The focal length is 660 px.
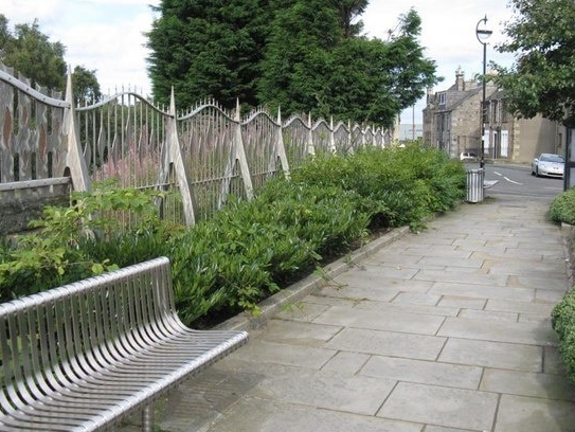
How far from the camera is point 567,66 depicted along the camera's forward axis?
15.1 metres

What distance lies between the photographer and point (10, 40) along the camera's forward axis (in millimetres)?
32852

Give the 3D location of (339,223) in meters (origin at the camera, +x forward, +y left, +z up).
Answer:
(8.09, -0.64, -0.10)

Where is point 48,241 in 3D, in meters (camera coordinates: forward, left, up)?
(4.03, 1.47, -0.16)

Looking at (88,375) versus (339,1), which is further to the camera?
(339,1)

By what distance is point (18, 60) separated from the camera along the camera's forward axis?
102ft

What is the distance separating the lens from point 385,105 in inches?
879

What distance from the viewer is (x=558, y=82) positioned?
49.3 ft

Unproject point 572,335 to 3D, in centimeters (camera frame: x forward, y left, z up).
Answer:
(390, -169, -71)

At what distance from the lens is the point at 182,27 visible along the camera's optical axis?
23.6 meters

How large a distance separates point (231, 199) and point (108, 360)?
4.84m

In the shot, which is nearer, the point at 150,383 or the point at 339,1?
the point at 150,383

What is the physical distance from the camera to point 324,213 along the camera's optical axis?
317 inches

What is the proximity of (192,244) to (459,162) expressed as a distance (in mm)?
14498

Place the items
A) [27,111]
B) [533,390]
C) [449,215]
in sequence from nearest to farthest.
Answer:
1. [533,390]
2. [27,111]
3. [449,215]

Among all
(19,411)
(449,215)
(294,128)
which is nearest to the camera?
(19,411)

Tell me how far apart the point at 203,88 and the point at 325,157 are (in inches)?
522

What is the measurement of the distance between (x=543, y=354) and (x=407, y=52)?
60.3ft

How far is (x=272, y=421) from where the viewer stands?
374 centimetres

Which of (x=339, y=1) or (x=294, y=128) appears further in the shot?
(x=339, y=1)

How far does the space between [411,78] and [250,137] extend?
13.5 m

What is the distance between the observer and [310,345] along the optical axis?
5.12 metres

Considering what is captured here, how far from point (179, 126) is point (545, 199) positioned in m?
15.0
